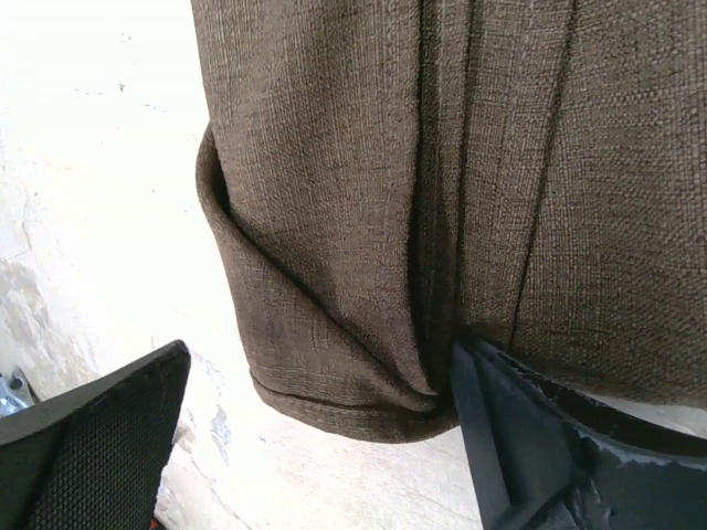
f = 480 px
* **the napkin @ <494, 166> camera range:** 11.4 centimeters
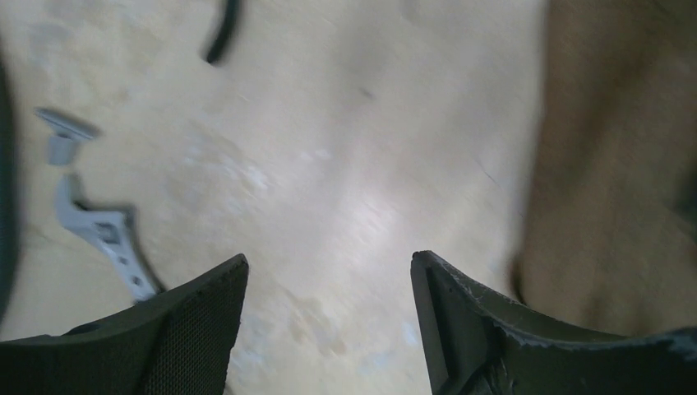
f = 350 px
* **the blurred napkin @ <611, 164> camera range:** 22.9 centimeters
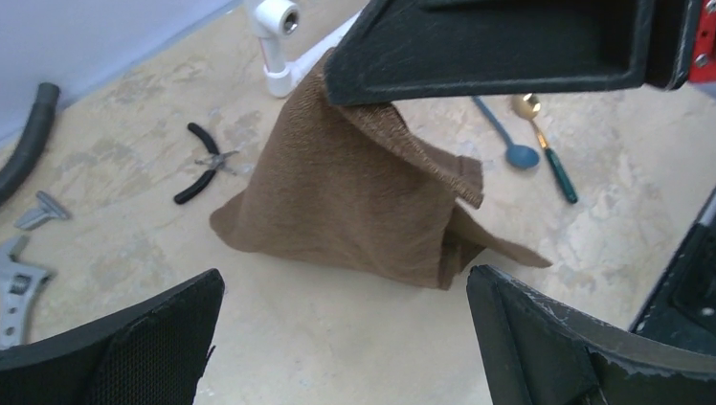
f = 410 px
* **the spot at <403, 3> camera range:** 10.7 centimeters
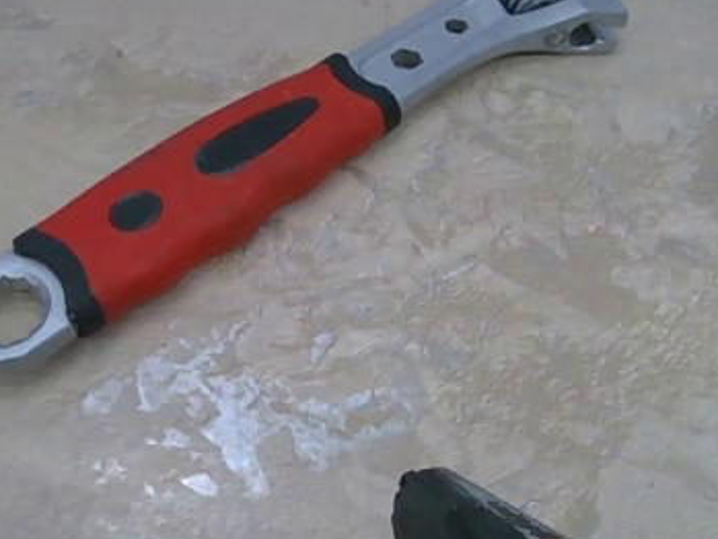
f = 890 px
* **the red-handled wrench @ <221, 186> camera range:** 22.5 centimeters
